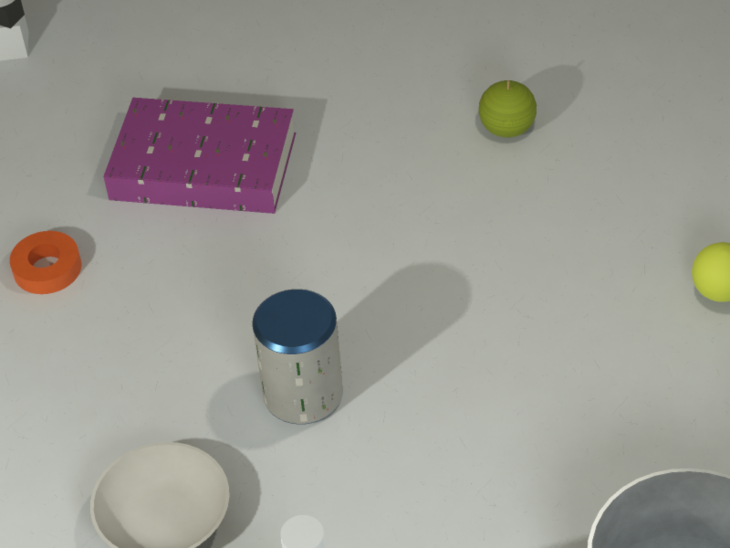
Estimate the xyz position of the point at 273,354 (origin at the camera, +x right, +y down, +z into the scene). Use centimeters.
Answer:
(-7.9, 7.0, 139.5)

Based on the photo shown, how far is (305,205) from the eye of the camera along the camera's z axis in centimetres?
165.3

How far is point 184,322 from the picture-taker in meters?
1.554

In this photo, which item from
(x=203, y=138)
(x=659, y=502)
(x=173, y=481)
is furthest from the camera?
(x=203, y=138)

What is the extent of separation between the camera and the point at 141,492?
4.660 feet

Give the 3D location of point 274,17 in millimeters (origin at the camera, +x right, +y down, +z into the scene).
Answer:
(-105, -295, 1855)

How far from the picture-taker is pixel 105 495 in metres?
1.403

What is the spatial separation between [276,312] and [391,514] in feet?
0.662

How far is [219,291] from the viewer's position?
5.180 ft

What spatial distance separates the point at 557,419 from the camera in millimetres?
1458

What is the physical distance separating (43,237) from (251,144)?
0.232m

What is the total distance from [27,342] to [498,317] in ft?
1.484

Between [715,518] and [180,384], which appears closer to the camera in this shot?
[715,518]

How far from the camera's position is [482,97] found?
168.7 cm

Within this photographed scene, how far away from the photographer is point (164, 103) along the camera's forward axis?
5.623 feet

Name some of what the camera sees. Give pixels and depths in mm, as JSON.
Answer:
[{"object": "book", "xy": [201, 155], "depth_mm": 1658}, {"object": "can", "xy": [298, 355], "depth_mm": 1389}]

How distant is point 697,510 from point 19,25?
0.933 m

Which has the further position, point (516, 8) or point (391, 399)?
point (516, 8)
